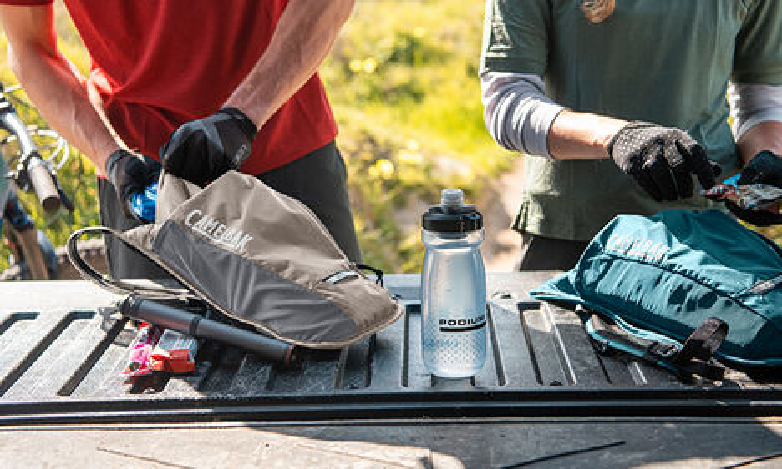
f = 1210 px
Report the depth value at the black cycling glove at (662, 159). Answer in feet. -> Approx. 4.9 ft
The bottle cap at (451, 214) and the black cycling glove at (662, 159): distance, in feet? -> Approx. 1.2 ft
Given 8 ft, is point (141, 373) nearer the camera than that? Answer yes or no. -> Yes
i need the depth for the clear water bottle at (453, 289)
Answer in feet. -> Approx. 4.3 ft
Checking: how far is the bottle cap at (451, 214) from my camera right now, in feet? -> Approx. 4.2 ft
